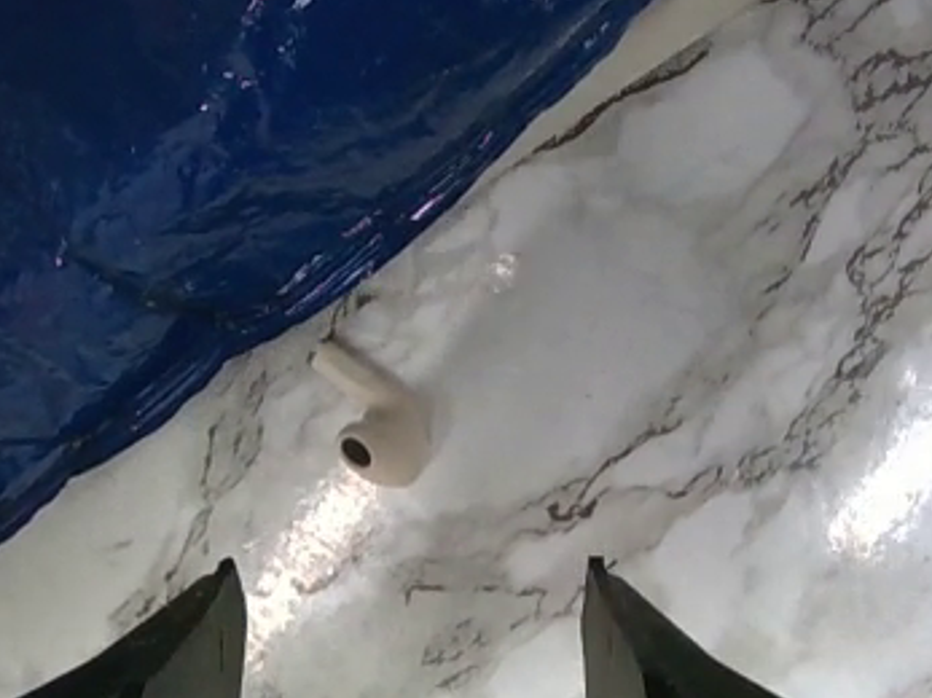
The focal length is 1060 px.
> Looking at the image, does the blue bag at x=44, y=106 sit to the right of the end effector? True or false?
False.
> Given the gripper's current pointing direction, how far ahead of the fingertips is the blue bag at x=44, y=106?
About 0.043 m.
